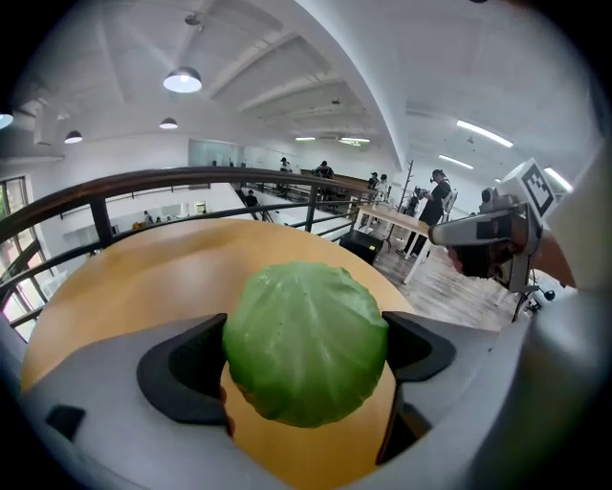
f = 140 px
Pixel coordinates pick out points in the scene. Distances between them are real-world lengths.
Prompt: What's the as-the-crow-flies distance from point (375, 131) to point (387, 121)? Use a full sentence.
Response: A string stretched from point (375, 131) to point (387, 121) would measure 3.41 m.

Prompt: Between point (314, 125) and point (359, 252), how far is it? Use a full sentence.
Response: The direct distance between point (359, 252) and point (314, 125) works out to 6.52 m.

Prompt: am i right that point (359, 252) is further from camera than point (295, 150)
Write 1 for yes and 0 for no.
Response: 0

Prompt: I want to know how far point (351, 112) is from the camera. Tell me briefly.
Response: The distance from the camera to point (351, 112) is 3.65 m.

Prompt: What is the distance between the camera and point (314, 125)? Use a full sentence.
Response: From where the picture was taken, point (314, 125) is about 5.30 m away.

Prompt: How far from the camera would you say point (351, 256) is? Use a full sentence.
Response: Relative to the camera, point (351, 256) sits at a depth of 0.52 m.

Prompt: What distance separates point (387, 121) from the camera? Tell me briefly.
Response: The z-distance from the camera to point (387, 121) is 1.93 m.

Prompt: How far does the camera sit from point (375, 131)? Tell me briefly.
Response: In camera coordinates, point (375, 131) has a depth of 4.39 m.

